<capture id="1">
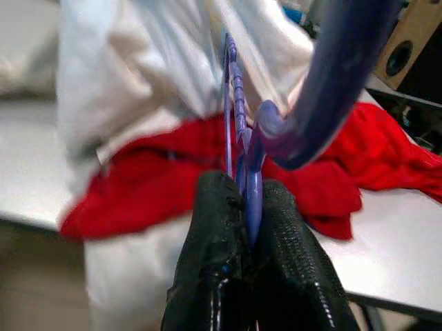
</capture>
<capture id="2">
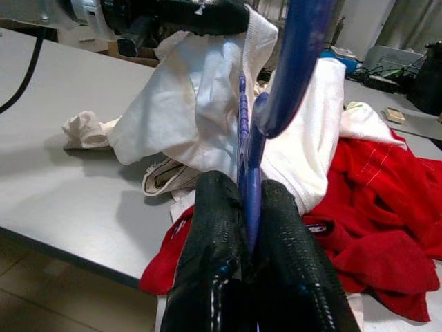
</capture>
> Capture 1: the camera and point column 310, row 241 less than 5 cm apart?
No.
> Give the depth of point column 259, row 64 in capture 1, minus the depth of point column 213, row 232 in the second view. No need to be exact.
20 cm.
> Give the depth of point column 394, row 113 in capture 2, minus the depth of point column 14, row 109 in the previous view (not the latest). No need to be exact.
56 cm.
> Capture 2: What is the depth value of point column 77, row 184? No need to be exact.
33 cm.
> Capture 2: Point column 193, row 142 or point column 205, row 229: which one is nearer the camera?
Point column 205, row 229.
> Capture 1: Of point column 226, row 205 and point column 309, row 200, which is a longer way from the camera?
Point column 309, row 200.
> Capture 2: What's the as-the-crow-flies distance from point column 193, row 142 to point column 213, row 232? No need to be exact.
22 cm.
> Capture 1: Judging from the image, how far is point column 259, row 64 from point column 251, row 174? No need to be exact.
21 cm.
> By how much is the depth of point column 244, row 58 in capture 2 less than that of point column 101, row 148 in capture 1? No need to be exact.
4 cm.
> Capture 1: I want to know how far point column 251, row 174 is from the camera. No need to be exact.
7 cm.
